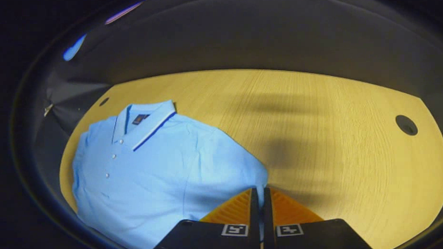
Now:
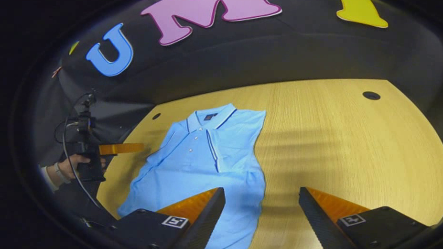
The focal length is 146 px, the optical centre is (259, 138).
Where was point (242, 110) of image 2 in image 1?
[182, 116]
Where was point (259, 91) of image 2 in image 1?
[227, 78]
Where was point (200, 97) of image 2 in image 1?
[154, 79]
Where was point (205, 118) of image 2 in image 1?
[134, 121]
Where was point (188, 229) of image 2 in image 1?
on the gripper
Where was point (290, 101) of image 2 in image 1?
[274, 108]
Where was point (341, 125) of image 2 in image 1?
[354, 190]
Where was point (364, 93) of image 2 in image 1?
[396, 118]
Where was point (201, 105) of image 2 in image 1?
[148, 92]
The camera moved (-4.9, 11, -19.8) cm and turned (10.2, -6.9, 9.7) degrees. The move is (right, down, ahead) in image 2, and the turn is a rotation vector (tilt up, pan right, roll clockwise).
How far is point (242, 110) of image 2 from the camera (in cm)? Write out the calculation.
In image 1: (182, 116)
Lens distortion: too large to triangulate
Estimated depth ≈ 42.9 cm
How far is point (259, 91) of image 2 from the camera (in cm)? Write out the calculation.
In image 1: (227, 78)
Lens distortion: too large to triangulate
Estimated depth ≈ 49.3 cm
